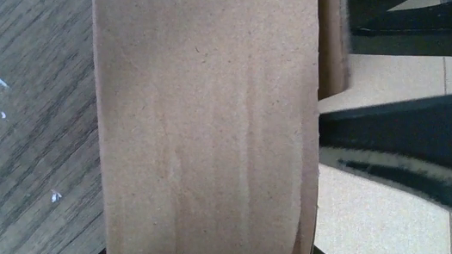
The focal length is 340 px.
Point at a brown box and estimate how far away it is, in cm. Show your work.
Position in the image: (207, 41)
Edges: (99, 132), (317, 132)
Span in the image = 317 - 99 = 218 px
Physical span: about 4.6 cm
Depth = focal length * physical span / span in the image = 340 * 4.6 / 218 = 7.2 cm
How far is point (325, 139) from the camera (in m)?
0.077
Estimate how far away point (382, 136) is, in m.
0.063
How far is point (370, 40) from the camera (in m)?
0.105
